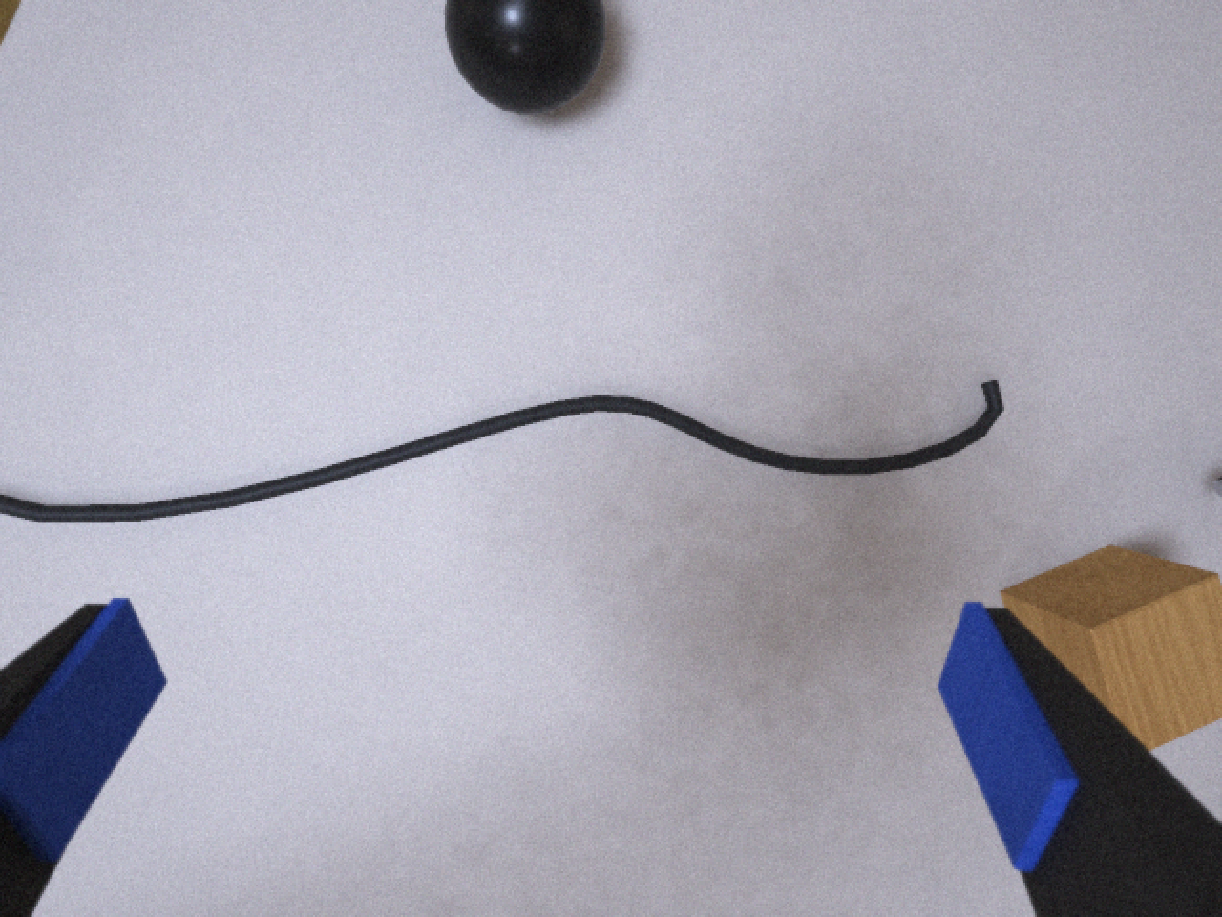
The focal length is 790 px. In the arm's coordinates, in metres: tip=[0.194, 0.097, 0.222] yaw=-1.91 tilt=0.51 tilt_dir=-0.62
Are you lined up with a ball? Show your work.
Ball: pixel (526, 50)
Spot straight below the gripper: (516, 470)
Error right in the picture: about 0.004 m
Error up in the picture: about 0.143 m
Picture right, in the arm's axes = (cos(yaw), sin(yaw)) = (cos(-1.91), sin(-1.91)) = (-0.333, -0.943)
Picture up, in the arm's axes = (-sin(yaw), cos(yaw)) = (0.943, -0.333)
Move = error right * picture right + error up * picture up = 0.004 * (-0.333, -0.943) + 0.143 * (0.943, -0.333) = (0.134, -0.051) m
New position = tip + move = (0.194, 0.097) + (0.134, -0.051) = (0.328, 0.046) m
Distance to move = sqrt(0.134^2 + (-0.051)^2) = 0.143 m
Lined up (within 0.02 m)? 0.143 >= 0.02, so no
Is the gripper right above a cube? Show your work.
Cube: pixel (1133, 637)
Spot straight below the gripper: (516, 470)
Error right in the picture: about 0.233 m
Error up in the picture: about -0.061 m
Picture right, in the arm's axes = (cos(yaw), sin(yaw)) = (cos(-1.91), sin(-1.91)) = (-0.333, -0.943)
Picture up, in the arm's axes = (-sin(yaw), cos(yaw)) = (0.943, -0.333)
Move = error right * picture right + error up * picture up = 0.233 * (-0.333, -0.943) + (-0.061) * (0.943, -0.333) = (-0.135, -0.199) m
New position = tip + move = (0.194, 0.097) + (-0.135, -0.199) = (0.059, -0.102) m
Distance to move = sqrt((-0.135)^2 + (-0.199)^2) = 0.240 m
Lined up (within 0.02 m)? 0.240 >= 0.02, so no
